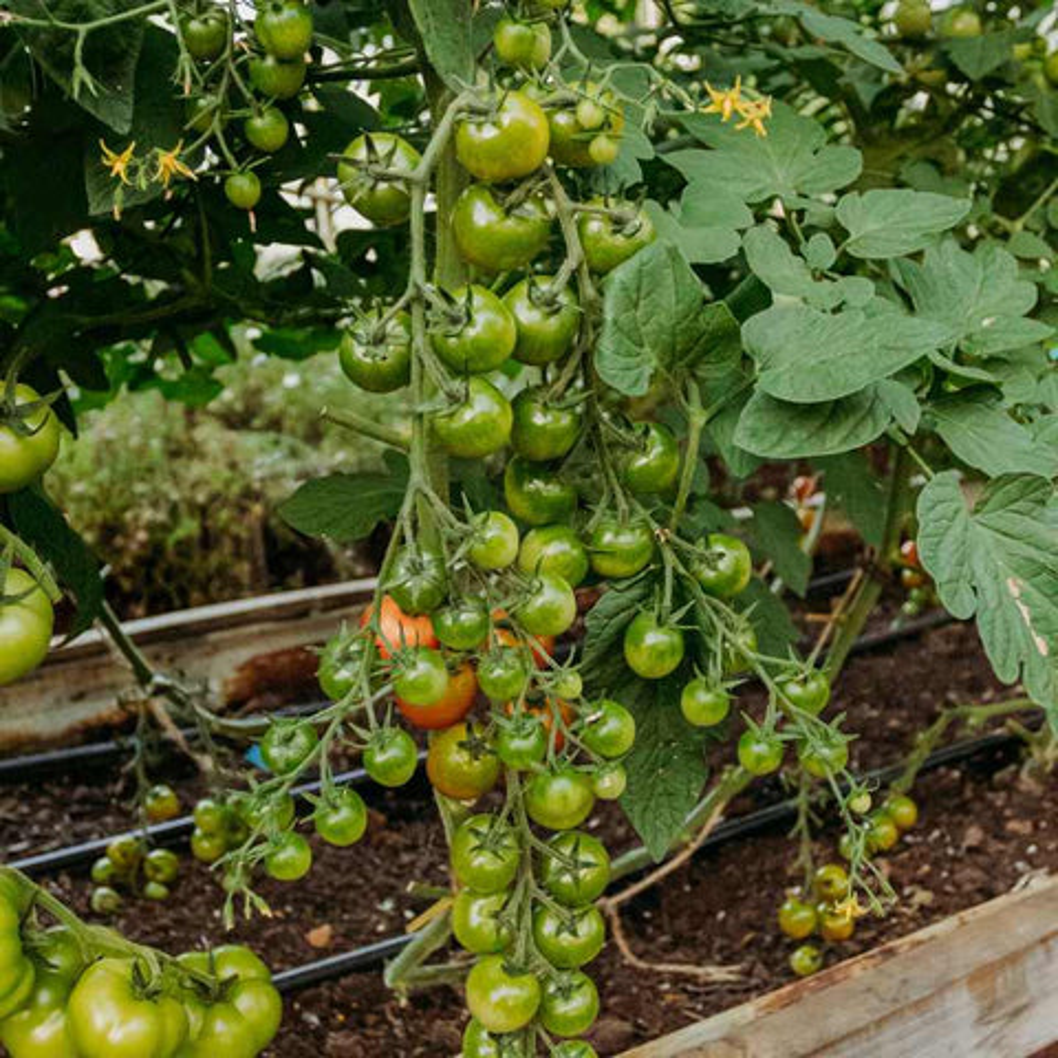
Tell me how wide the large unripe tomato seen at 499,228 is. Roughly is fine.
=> 3 cm
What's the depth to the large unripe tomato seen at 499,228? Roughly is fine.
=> Depth: 68 cm.
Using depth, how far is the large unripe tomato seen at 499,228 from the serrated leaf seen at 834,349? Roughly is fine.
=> Best guess: 13 cm.
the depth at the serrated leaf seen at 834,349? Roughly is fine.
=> It's about 70 cm away.
